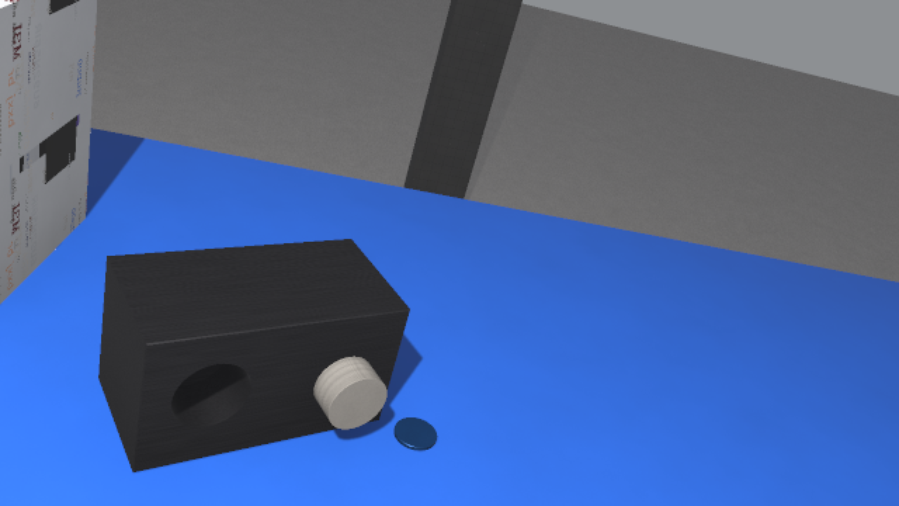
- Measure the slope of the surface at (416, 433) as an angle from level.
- 0 degrees
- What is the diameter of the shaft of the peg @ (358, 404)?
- 2.7 centimeters
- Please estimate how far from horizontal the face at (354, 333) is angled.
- 90 degrees
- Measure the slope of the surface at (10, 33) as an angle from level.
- 90 degrees
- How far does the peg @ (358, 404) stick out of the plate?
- 1.5 centimeters
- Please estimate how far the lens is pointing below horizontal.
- 28 degrees
